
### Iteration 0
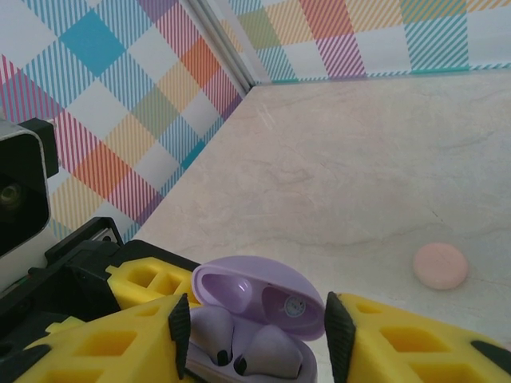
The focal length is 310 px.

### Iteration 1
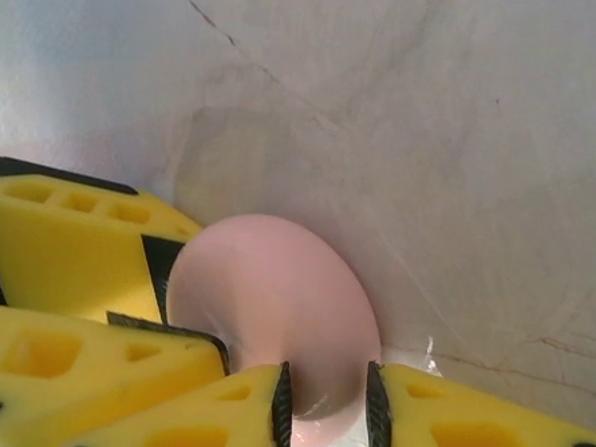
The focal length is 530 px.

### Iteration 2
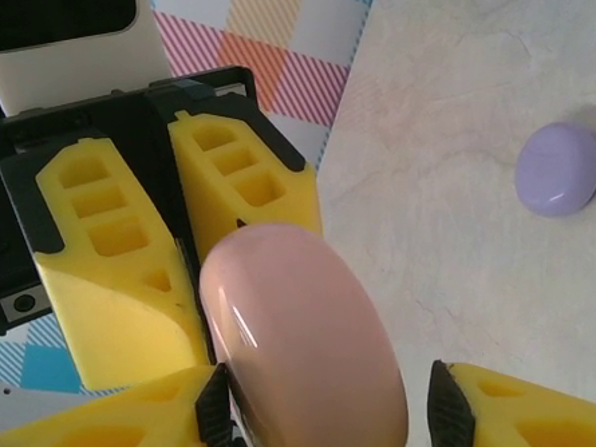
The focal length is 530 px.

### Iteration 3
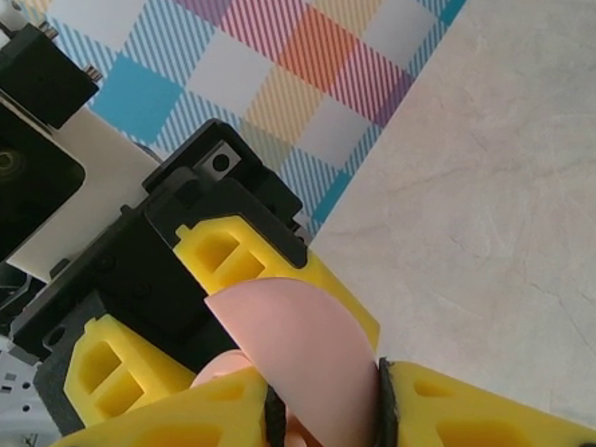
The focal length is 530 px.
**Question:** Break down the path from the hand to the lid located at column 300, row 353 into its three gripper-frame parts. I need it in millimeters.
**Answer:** 4 mm left, 12 mm up, 4 mm back

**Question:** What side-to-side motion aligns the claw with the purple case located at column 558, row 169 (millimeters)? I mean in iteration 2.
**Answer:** 115 mm right

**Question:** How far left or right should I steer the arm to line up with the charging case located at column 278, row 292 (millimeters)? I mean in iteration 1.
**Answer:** 9 mm left

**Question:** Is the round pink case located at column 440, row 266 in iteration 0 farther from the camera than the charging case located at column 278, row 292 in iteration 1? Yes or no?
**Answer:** Yes

